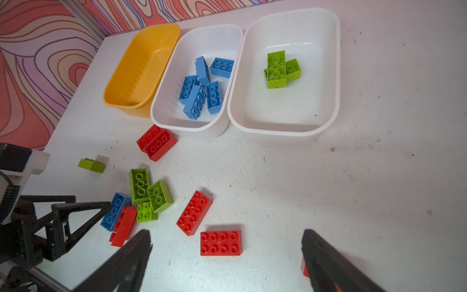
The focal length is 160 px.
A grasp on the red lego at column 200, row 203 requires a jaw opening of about 0.035 metres.
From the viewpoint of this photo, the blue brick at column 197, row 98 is 0.354 metres away.
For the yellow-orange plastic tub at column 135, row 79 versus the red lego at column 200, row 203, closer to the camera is the red lego.
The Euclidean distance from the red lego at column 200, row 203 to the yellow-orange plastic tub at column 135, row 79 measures 0.397 metres.
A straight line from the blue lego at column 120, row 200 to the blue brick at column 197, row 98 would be 0.254 metres long.
